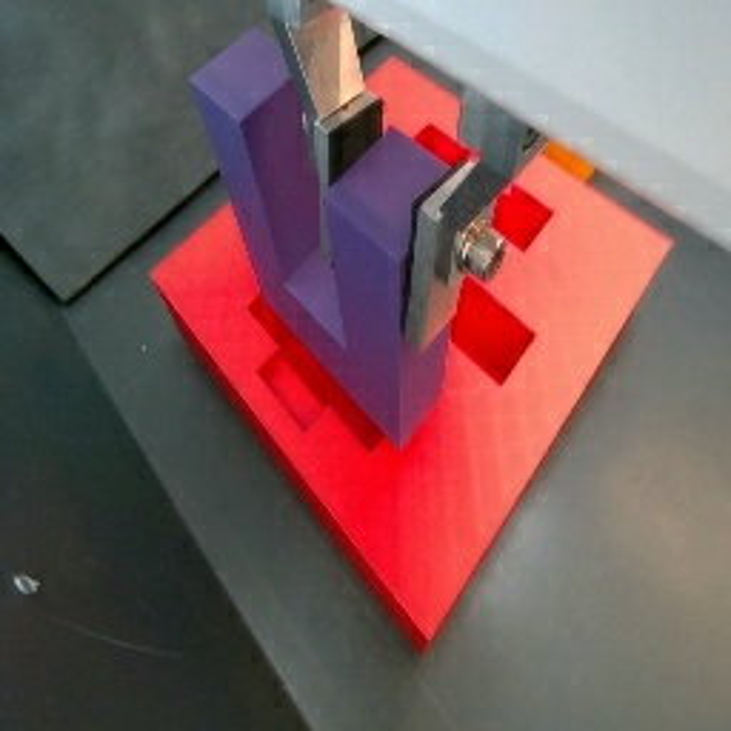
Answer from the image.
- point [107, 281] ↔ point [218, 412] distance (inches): 5.6
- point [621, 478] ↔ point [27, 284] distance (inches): 16.5
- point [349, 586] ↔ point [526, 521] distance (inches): 4.2
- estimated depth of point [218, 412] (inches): 11.9
